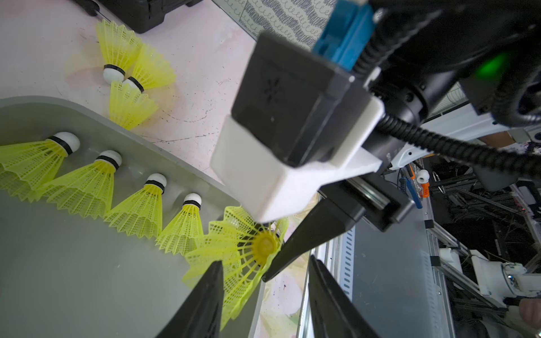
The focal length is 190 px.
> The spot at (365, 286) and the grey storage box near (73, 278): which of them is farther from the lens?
the spot at (365, 286)
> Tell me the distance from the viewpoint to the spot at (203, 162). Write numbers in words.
thirteen inches
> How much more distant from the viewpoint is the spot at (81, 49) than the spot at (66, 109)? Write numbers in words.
three inches
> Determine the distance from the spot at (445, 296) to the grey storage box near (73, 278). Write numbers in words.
thirty-seven inches
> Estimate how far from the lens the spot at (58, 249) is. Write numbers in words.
eight inches
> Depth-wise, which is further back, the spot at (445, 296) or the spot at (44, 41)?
the spot at (445, 296)
